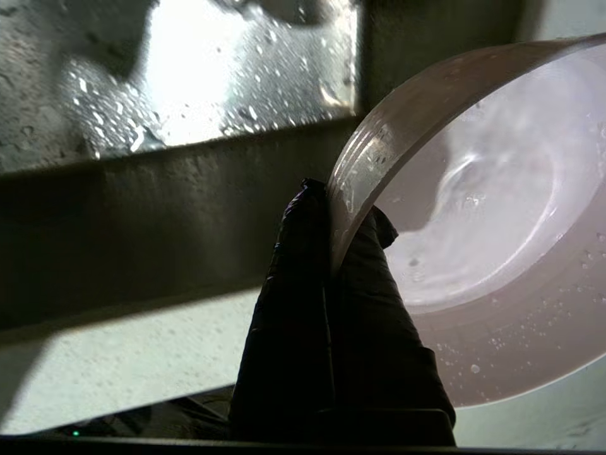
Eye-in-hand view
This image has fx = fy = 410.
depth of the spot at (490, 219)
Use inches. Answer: 6.8
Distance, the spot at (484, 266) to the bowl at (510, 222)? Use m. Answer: 0.024
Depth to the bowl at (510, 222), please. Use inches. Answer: 6.8
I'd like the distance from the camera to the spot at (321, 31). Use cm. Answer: 40.4
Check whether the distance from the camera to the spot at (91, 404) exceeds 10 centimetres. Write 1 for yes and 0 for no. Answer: 1
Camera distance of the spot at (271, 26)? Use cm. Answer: 39.0
